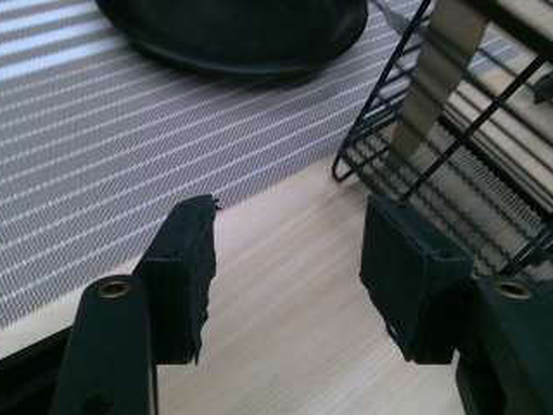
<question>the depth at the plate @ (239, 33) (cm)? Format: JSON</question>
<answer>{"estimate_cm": 27.9}</answer>
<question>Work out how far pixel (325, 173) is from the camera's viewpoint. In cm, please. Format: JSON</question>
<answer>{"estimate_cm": 23.9}</answer>
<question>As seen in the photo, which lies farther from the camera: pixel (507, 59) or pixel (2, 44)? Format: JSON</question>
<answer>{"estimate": "pixel (507, 59)"}</answer>
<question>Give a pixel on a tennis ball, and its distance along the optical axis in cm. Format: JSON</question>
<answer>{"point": null, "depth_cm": null}</answer>
